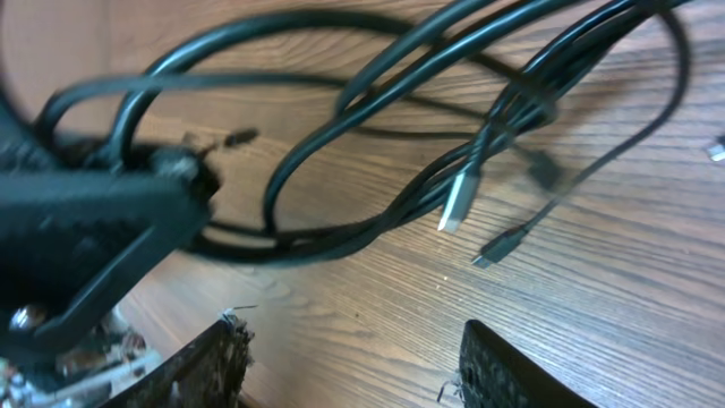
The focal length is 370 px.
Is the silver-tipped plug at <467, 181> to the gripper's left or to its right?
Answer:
right
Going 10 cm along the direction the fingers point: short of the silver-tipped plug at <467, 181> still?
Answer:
no
